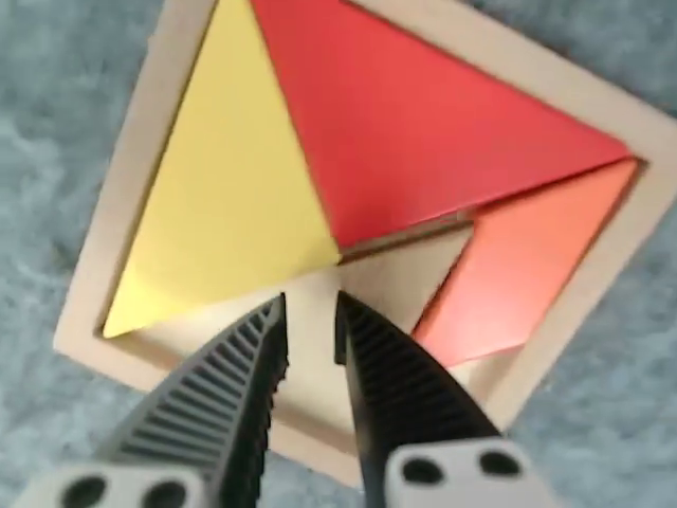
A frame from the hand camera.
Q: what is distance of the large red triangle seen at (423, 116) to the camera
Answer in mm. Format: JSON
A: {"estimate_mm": 102}
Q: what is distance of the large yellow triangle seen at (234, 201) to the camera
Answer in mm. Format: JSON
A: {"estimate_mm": 112}
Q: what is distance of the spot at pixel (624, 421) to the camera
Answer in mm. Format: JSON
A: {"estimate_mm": 130}
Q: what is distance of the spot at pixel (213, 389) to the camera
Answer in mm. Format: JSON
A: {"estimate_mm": 91}
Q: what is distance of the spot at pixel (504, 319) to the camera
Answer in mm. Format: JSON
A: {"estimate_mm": 114}
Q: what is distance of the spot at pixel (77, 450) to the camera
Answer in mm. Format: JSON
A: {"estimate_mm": 148}
